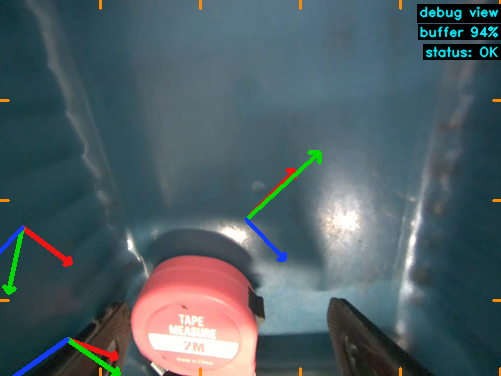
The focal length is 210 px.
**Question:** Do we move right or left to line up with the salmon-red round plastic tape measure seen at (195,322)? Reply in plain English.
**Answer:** I'd say left.

